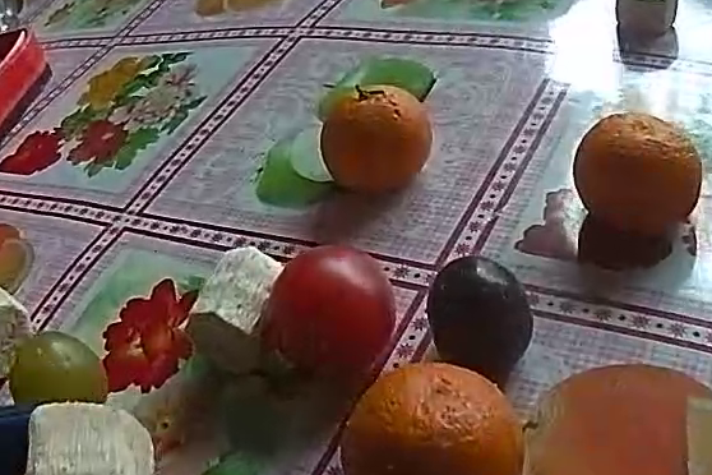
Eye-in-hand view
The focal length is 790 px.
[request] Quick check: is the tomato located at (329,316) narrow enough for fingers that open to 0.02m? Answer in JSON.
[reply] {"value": false}
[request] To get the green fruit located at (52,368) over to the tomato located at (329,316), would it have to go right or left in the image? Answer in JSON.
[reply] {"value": "right"}
